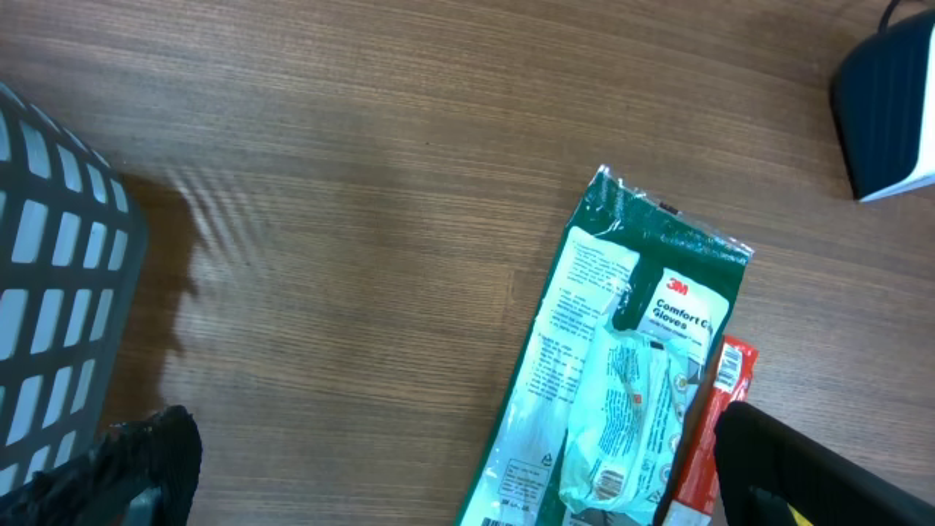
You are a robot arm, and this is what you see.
Camera view: the grey slatted basket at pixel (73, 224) left or right of the gripper? Pretty sure it's left.
Does the package at pixel (647, 263) lie closer than 50 centimeters to the tips of the claw? (Y/N) Y
find the forward offset of the grey slatted basket from the fingertips along the gripper's axis About 12.0 centimeters.
